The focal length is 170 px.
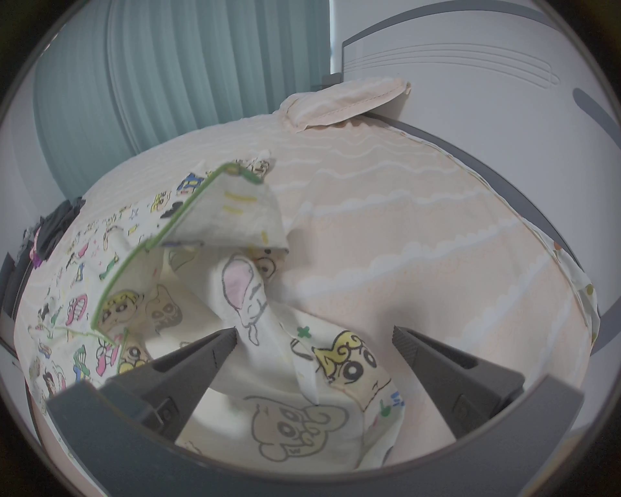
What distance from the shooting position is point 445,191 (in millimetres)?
203

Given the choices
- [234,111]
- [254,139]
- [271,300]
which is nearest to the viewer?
[271,300]

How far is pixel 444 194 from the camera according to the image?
19.6cm

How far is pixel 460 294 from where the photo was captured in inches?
4.09

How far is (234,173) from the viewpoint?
0.230 feet

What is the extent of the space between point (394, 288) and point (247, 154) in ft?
1.117

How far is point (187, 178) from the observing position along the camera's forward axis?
0.718 feet

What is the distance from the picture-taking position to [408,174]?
221mm

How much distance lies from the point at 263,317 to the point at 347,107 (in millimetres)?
601

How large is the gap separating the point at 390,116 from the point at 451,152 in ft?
1.090

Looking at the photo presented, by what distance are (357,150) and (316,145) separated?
3.49 inches

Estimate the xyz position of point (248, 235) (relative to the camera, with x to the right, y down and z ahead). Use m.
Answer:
(-0.030, -0.007, 0.078)

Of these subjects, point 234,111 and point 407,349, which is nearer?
point 407,349

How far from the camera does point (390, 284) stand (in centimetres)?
11.2

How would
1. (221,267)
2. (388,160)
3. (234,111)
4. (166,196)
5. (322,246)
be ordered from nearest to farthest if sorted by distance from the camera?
(221,267)
(322,246)
(166,196)
(388,160)
(234,111)

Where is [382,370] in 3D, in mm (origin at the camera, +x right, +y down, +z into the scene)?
(40, 67, 76)

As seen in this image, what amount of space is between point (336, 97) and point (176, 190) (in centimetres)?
51.7

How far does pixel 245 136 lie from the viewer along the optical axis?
0.428 meters

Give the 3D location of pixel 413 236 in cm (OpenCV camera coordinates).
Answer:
(9.6, -1.2, 14.0)

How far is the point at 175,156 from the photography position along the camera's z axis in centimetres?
41.3

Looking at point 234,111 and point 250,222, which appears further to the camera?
point 234,111

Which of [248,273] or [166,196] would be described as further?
[166,196]

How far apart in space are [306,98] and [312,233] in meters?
0.560
